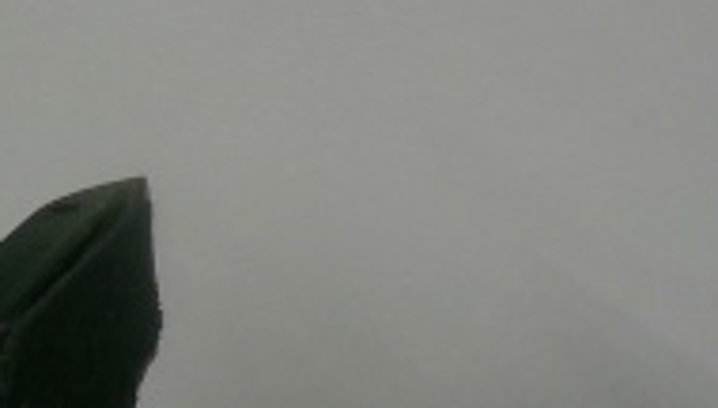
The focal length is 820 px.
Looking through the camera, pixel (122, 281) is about 3.4 in away.
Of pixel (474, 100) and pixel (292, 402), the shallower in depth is pixel (292, 402).
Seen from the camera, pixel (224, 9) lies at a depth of 10.0 in.
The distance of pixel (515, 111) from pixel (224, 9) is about 3.8 in.
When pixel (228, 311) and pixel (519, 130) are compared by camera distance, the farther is pixel (519, 130).
